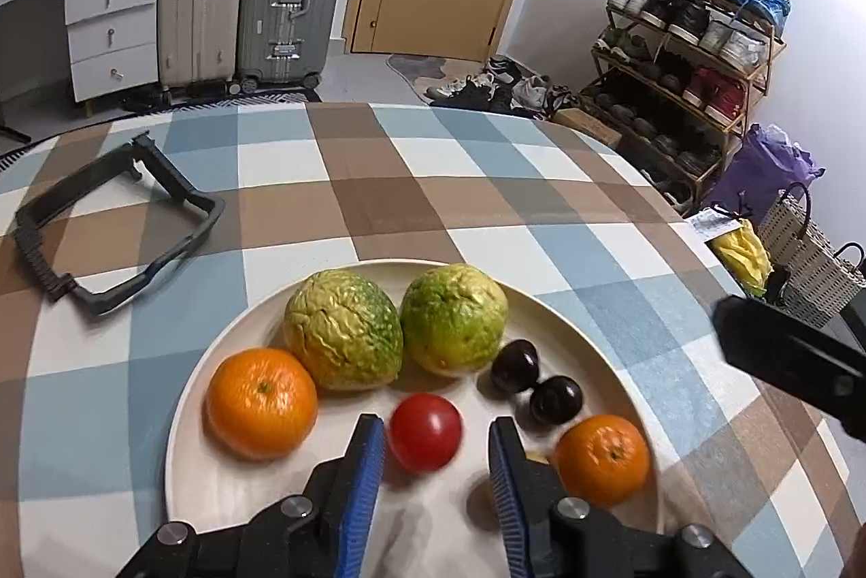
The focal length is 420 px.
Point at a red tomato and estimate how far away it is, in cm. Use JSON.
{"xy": [426, 442], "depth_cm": 14.1}
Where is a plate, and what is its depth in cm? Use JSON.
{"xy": [191, 437], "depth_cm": 12.7}
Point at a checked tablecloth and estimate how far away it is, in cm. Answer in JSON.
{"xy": [518, 219], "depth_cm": 30.1}
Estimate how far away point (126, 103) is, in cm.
107.3
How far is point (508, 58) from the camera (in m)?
2.04
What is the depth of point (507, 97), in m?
1.48
